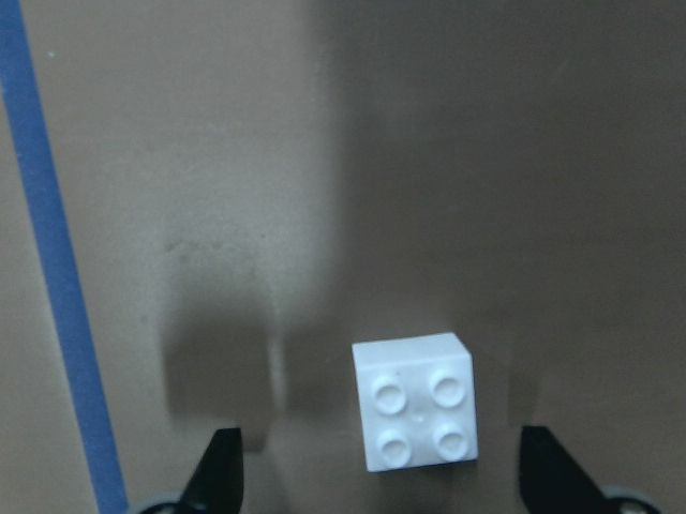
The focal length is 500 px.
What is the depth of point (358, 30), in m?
0.141
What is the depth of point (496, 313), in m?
0.158
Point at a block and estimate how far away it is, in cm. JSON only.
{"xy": [415, 380], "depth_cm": 14.2}
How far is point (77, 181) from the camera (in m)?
0.146
